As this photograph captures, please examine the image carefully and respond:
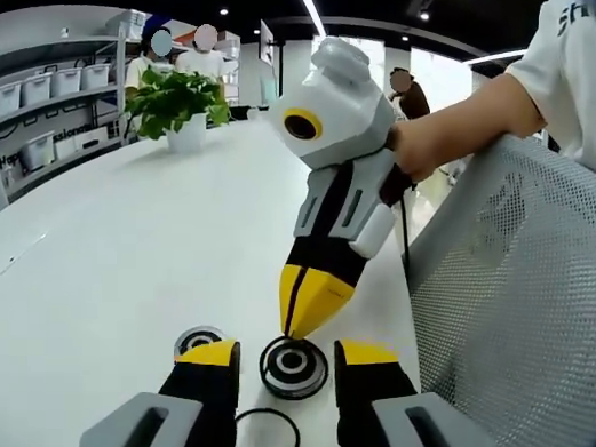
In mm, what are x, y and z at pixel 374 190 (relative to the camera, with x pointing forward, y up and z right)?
(139, 20, 46)

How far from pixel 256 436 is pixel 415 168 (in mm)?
237

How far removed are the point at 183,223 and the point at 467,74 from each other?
6.632m

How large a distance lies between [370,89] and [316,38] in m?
6.029

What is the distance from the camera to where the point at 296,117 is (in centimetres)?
14.8

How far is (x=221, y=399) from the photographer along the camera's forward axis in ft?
0.198

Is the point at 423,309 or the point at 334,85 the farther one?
the point at 423,309

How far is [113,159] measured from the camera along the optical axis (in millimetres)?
761

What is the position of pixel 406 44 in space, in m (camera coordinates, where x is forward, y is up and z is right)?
(4.011, 4.163, 2.486)

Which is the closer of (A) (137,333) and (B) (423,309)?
(A) (137,333)

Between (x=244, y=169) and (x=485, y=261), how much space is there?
498 millimetres

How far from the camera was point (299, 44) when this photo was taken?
452.9cm

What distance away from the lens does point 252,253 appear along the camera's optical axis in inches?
10.48

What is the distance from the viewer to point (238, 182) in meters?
0.464

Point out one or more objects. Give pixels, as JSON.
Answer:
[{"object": "thin black rubber ring", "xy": [265, 438]}]

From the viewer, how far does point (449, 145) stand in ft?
0.641

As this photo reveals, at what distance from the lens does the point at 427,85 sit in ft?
14.280

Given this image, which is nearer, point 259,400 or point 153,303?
point 259,400
